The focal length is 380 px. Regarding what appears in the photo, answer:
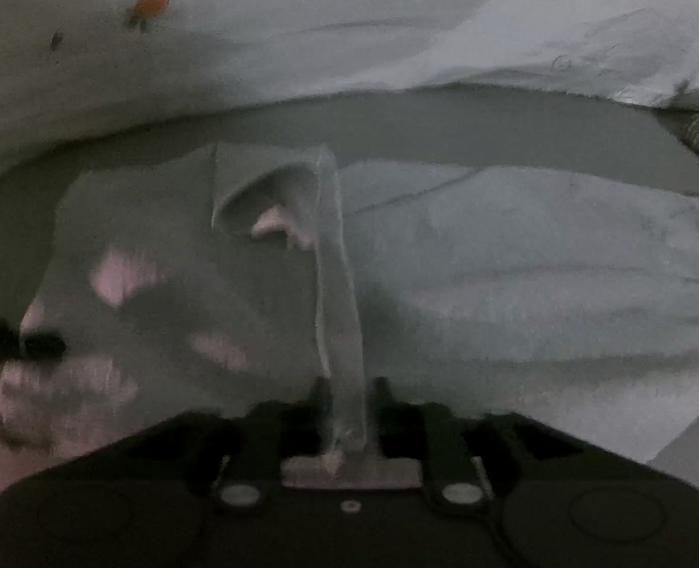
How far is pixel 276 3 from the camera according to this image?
0.269 m

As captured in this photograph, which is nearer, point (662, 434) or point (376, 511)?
point (376, 511)

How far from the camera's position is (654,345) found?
0.195 metres

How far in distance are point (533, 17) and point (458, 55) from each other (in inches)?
3.83

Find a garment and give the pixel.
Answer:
(499,264)

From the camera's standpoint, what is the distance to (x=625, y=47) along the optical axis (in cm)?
29.6

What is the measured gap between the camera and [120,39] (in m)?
0.262

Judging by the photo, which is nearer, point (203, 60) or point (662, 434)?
point (662, 434)

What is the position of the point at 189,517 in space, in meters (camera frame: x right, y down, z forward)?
(-0.024, 0.034, 0.044)

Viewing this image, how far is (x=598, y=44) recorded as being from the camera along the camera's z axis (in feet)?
0.982

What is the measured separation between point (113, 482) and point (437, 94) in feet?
1.390

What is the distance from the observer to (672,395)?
173 millimetres

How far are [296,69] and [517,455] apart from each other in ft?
1.212

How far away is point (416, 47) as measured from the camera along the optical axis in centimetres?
31.8

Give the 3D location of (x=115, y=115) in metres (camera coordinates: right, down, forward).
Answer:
(-0.257, -0.185, 0.329)

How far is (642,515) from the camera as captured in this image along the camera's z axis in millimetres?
37

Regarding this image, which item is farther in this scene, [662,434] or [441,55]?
[441,55]

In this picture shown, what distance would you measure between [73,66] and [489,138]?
437 mm
